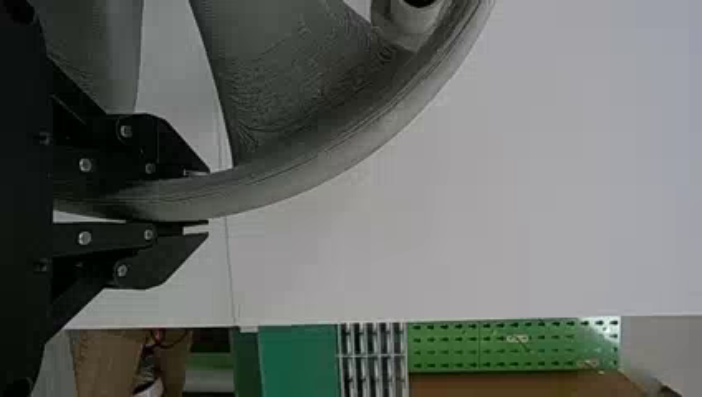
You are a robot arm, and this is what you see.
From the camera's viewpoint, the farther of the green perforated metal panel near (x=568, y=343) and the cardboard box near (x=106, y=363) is the green perforated metal panel.
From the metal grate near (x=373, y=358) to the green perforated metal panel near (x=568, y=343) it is 71.4 centimeters.
